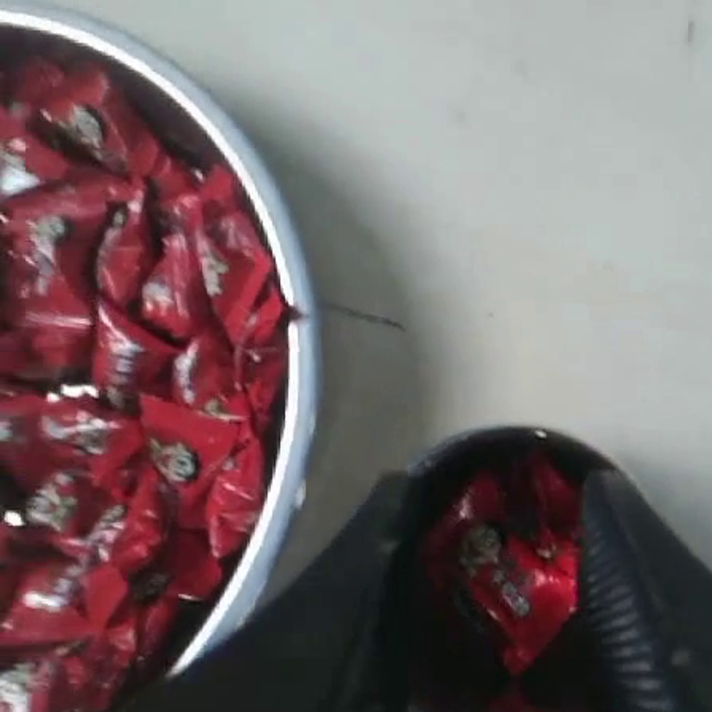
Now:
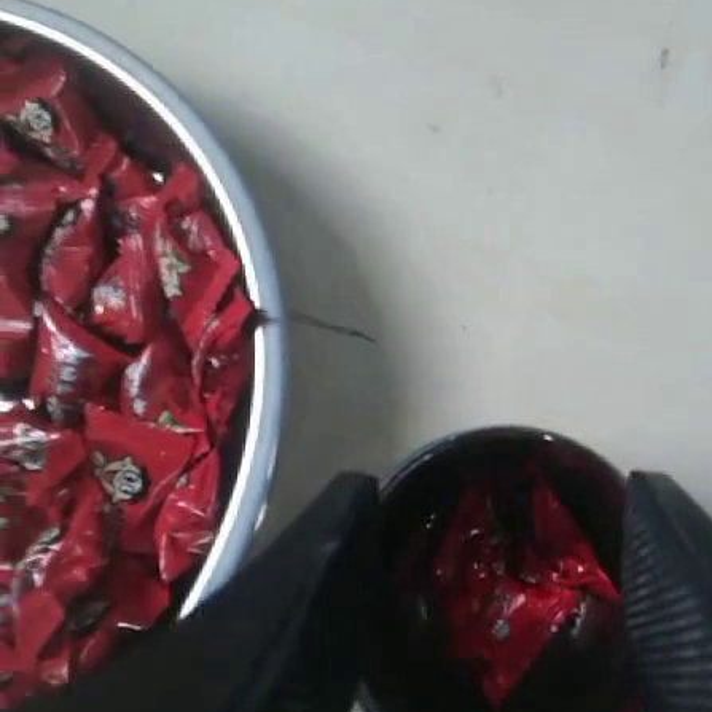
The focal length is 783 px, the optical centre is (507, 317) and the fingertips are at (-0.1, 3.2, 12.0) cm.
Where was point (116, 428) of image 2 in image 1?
[168, 416]
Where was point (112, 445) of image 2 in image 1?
[165, 431]
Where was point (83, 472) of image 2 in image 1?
[141, 456]
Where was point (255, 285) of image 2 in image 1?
[288, 283]
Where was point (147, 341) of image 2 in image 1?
[192, 336]
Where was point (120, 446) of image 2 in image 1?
[172, 433]
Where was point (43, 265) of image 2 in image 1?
[97, 265]
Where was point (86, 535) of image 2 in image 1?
[146, 515]
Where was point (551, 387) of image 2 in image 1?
[574, 375]
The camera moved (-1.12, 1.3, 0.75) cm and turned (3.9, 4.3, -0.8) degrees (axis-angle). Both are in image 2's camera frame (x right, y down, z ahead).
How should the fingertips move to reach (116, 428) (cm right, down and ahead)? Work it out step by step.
Same point in image 1: (168, 416)
Lens distortion: small
With the camera's turn undone = (168, 416) rotated by (-3.9, -4.3, 0.8) degrees = (90, 470)
Disparity in y = 470 - 428 = 42 px
Pixels from centre = 470 - 317 = 153 px
Depth = (focal length * move down - pixels from centre * move ahead) / disparity = (783 * 1.3 - 153 * 0.75) / 42 = (1017.9 - 114.75) / 42 = 903.15 / 42 = 21.5 cm
Right of the camera = (x - centre x) * depth / focal length = (116 - 507) * 21.5 / 783 = -10.7 cm
Down from the camera = (y - centre y) * depth / focal length = (428 - 317) * 21.5 / 783 = 3.0 cm
From the fingertips = (right, down, depth) - fingertips = (-10.7, 3.0, 21.5) - (-0.1, 3.2, 12.0) = (-10.6, -0.2, 9.5) cm
Between the fingers? no
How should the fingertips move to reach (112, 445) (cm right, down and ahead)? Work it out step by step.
Same point in image 1: (165, 431)
Lens distortion: small
With the camera's turn undone = (165, 431) rotated by (-3.9, -4.3, 0.8) degrees = (86, 486)
Disparity in y = 486 - 445 = 41 px
Pixels from centre = 486 - 317 = 169 px
Depth = (focal length * move down - pixels from centre * move ahead) / disparity = (783 * 1.3 - 169 * 0.75) / 41 = (1017.9 - 126.75) / 41 = 891.15 / 41 = 21.7 cm
Right of the camera = (x - centre x) * depth / focal length = (112 - 507) * 21.7 / 783 = -10.9 cm
Down from the camera = (y - centre y) * depth / focal length = (445 - 317) * 21.7 / 783 = 3.5 cm
From the fingertips = (right, down, depth) - fingertips = (-10.9, 3.5, 21.7) - (-0.1, 3.2, 12.0) = (-10.8, 0.3, 9.7) cm
Between the fingers? no
